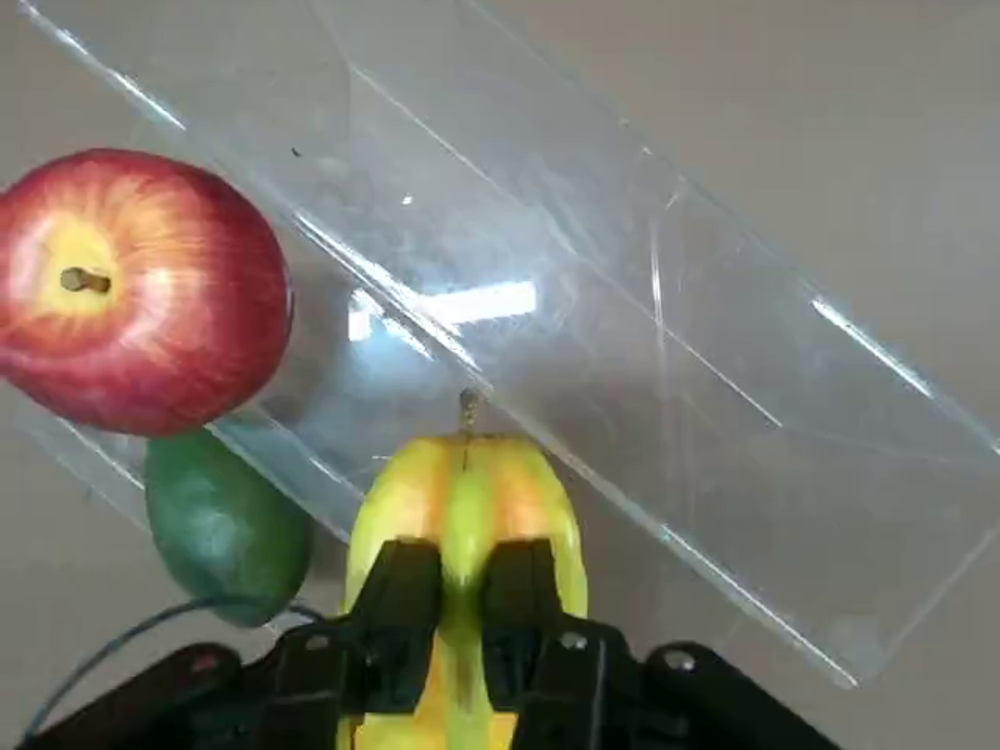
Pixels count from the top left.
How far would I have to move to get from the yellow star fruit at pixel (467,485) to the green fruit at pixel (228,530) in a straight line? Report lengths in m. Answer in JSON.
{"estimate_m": 0.127}
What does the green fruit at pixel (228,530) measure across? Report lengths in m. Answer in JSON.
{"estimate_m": 0.051}
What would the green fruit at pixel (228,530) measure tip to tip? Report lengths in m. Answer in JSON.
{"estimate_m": 0.079}
